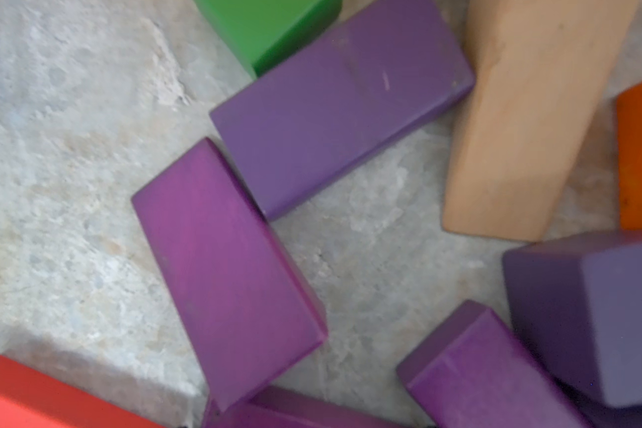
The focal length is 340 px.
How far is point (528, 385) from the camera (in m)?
0.08
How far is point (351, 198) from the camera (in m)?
0.09
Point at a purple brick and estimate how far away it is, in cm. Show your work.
Pixel: (383, 73)
Edges: (309, 45), (377, 152)
Size in the image = √((377 − 309)² + (152 − 45)²) = 127 px
Actual size ≈ 2.6 cm
Depth = focal length × actual size / size in the image = 340 × 2.6 / 127 = 7.0 cm
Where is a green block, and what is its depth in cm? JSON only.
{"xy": [267, 0], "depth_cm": 7.2}
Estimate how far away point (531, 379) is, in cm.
7.7
